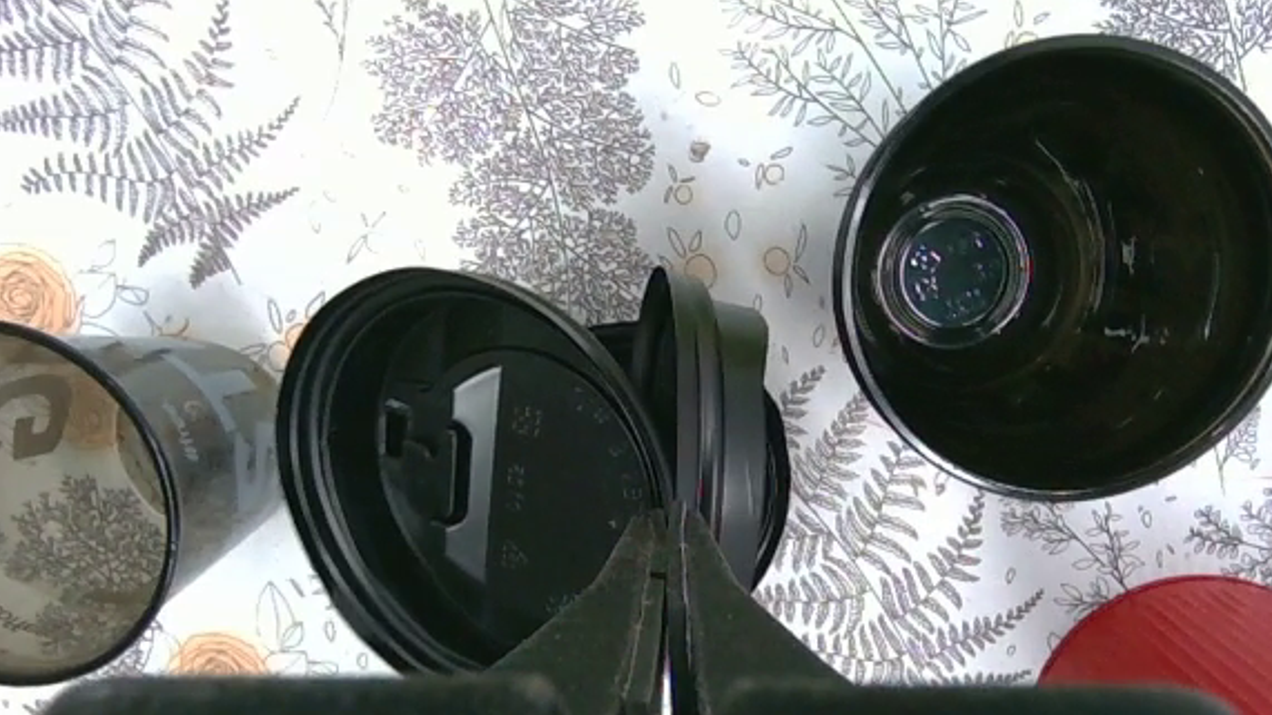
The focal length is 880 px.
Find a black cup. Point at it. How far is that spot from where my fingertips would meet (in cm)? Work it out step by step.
Where the fingertips would meet: at (669, 530), depth ≈ 14.9 cm
Black cup: at (1074, 241), depth ≈ 24.4 cm
Forward = object depth − fingertip depth = 24.4 − 14.9 = 9.5 cm
Right of the fingertips ≈ 11.3 cm
Down from the fingertips ≈ -6.8 cm
Distance = √(forward² + right² + down²) = √(9.5² + 11.3² + (-6.8)²) = 16.3 cm
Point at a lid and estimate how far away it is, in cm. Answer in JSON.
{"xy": [471, 453], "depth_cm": 18.0}
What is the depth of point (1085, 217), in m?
0.236
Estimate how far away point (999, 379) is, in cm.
25.2
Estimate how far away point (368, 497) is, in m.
0.187
